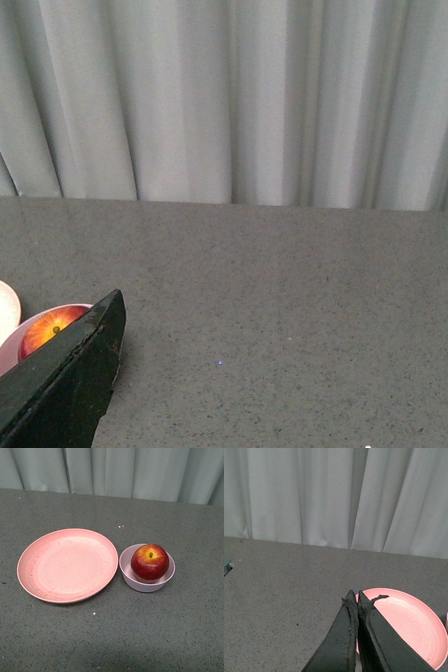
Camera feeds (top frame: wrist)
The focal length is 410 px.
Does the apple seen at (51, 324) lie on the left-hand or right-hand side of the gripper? Left
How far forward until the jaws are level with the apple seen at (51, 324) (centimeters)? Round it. 20 cm
